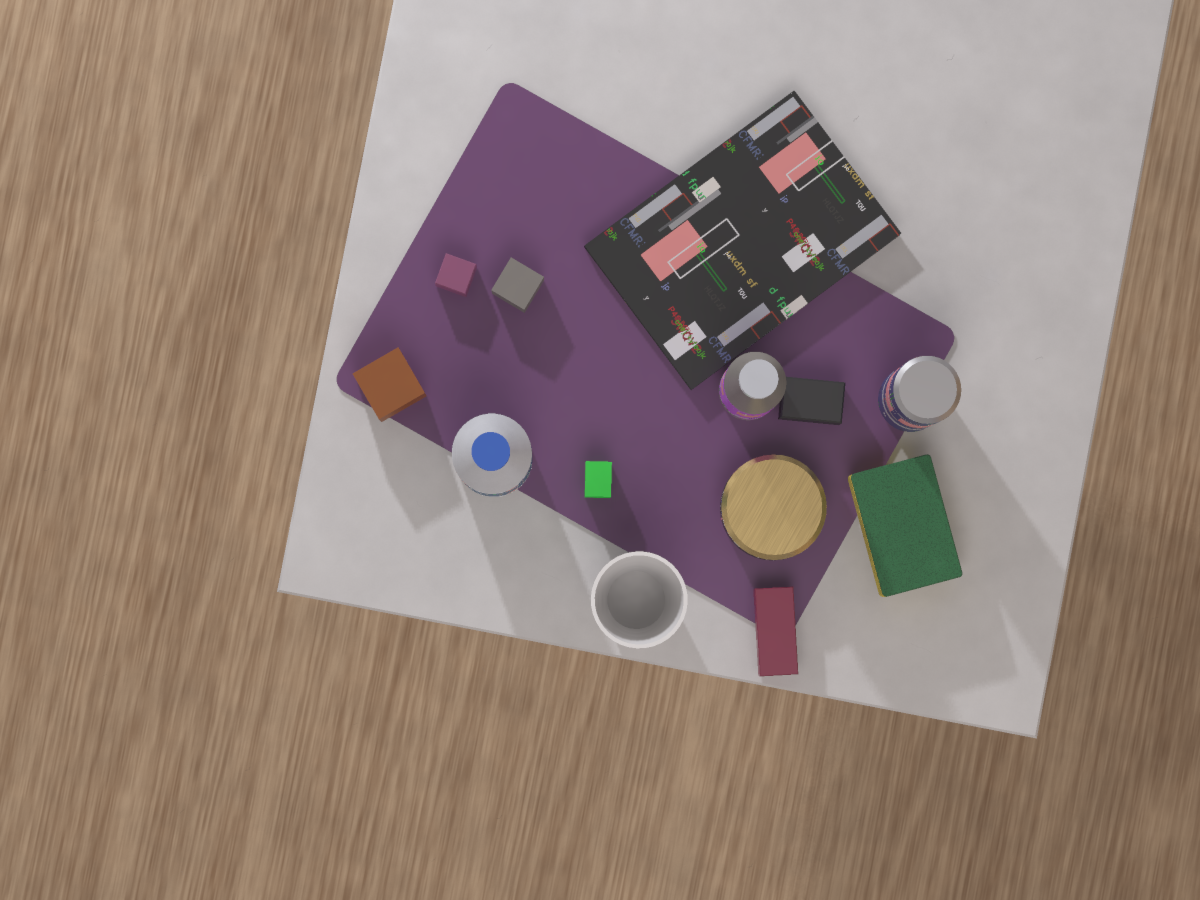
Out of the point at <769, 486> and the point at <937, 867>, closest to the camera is the point at <769, 486>.
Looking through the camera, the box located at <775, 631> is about two hundred seventy centimetres away.
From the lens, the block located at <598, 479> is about two hundred seventy centimetres away.
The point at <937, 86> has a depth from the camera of two hundred seventy-five centimetres.
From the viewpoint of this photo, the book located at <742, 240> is two hundred seventy-two centimetres away.
